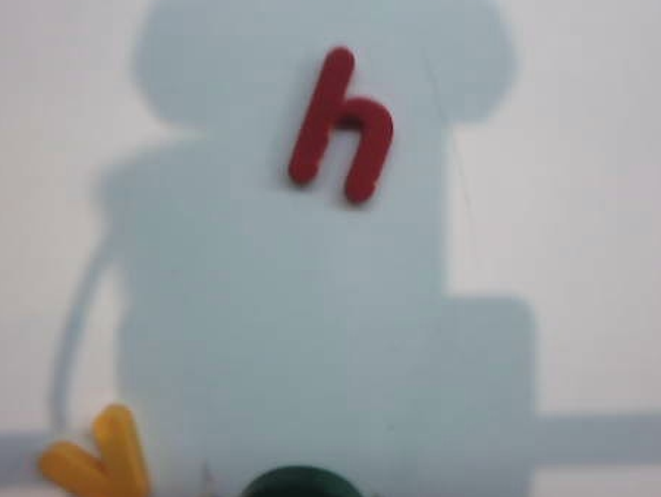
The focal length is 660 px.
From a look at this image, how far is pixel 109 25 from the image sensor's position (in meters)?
0.154

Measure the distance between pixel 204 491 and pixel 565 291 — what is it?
0.100m

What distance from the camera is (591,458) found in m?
0.164

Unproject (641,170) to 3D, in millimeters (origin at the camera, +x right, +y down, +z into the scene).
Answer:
(75, -19, 160)

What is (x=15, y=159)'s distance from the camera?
0.509 ft

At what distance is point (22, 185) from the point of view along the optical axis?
15.5cm

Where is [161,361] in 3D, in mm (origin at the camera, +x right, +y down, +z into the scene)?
(-40, 27, 159)

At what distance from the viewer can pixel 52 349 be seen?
6.22 inches

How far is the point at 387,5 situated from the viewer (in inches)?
6.11

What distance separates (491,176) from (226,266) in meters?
0.067

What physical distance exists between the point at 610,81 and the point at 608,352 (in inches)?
2.59

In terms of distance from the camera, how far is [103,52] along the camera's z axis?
0.154 meters

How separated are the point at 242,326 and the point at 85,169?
5.1cm

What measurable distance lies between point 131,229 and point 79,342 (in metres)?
0.029

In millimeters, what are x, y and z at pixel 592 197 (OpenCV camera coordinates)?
(64, -12, 160)

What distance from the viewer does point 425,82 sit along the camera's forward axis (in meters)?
0.157

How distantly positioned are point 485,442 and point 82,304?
0.335ft

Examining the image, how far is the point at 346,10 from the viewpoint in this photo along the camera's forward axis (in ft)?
0.509
